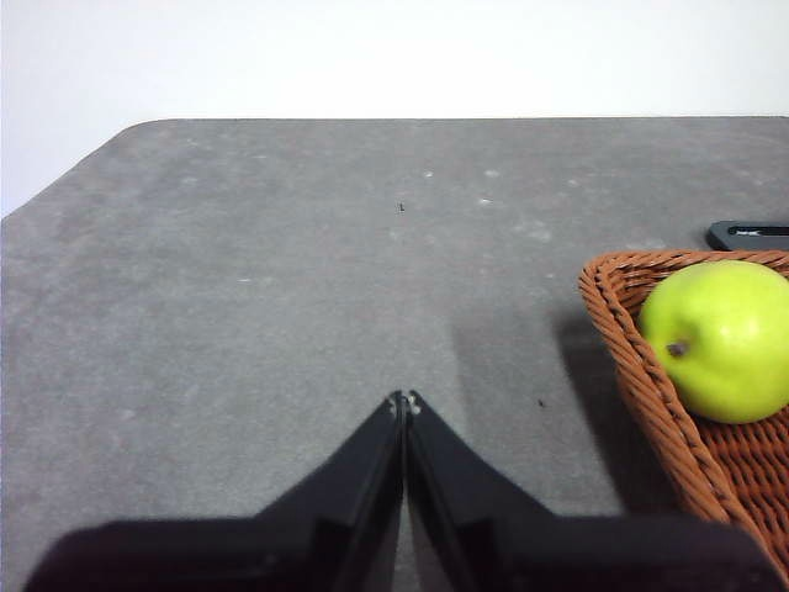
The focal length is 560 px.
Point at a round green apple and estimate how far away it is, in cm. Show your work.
Position in the image: (713, 321)
Edges: (713, 262), (713, 418)
Apparent span = 418 − 262 = 156 px
Real span ≈ 6.9 cm
Distance = focal length × real span ÷ apparent span = 560 × 6.9 ÷ 156 = 24.8 cm
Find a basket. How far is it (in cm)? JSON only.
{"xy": [730, 459], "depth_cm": 25.0}
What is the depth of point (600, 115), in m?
0.742
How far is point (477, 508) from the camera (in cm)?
8.1
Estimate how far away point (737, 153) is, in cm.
62.8
